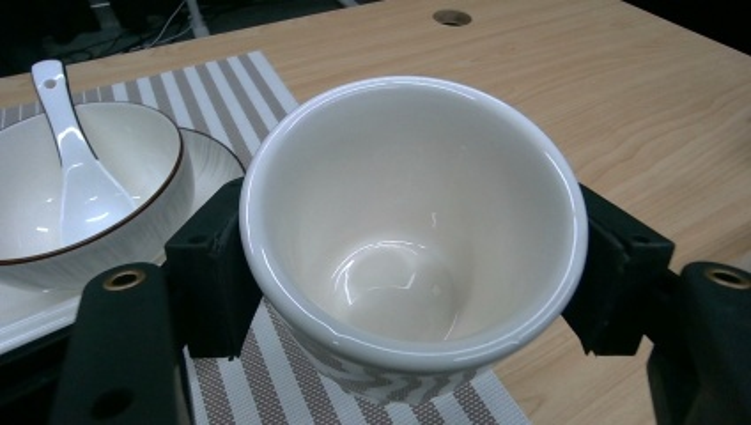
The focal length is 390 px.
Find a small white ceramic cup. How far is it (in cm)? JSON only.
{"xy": [411, 220], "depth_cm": 12.0}
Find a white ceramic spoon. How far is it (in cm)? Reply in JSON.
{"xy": [75, 167], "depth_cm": 22.2}
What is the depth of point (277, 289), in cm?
6.9
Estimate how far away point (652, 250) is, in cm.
7.2
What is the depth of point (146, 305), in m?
0.06
